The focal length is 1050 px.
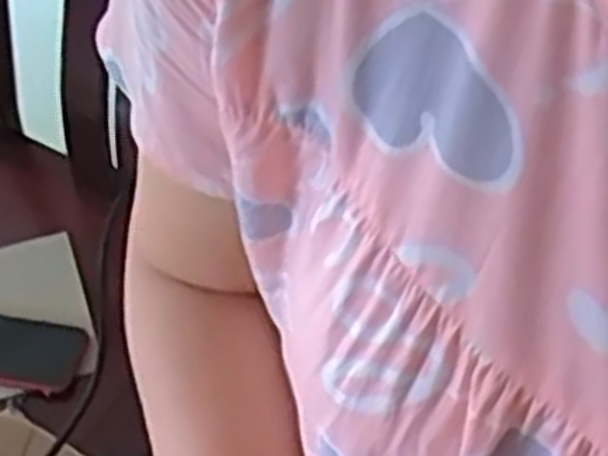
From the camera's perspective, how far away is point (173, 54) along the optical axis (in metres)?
0.335

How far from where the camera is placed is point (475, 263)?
0.284 meters

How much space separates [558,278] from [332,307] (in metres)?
0.076

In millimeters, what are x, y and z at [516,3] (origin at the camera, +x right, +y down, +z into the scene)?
(51, -54, 249)

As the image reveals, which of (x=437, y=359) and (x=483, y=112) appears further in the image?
(x=437, y=359)

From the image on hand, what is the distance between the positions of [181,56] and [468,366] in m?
0.132

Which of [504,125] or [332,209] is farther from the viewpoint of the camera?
[332,209]

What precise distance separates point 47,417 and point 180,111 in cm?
76.9

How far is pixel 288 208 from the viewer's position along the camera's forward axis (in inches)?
14.28

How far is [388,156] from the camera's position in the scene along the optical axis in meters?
0.293

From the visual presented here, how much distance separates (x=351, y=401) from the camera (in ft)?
1.068

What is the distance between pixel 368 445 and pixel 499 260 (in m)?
0.085

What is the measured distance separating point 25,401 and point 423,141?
856mm

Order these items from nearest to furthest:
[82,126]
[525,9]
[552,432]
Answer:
[525,9]
[552,432]
[82,126]

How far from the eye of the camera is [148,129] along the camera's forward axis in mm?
375

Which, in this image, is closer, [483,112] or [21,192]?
[483,112]

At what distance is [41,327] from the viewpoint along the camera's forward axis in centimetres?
110.2

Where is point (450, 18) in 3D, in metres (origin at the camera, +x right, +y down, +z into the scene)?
(0.037, -0.053, 0.264)

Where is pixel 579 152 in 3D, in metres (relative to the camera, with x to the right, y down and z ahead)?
(0.068, -0.019, 0.258)

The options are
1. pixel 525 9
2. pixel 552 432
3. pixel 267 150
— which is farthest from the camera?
pixel 267 150

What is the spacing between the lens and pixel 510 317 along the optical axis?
0.939 ft

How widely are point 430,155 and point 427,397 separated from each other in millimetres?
76

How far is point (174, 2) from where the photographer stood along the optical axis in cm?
31.6
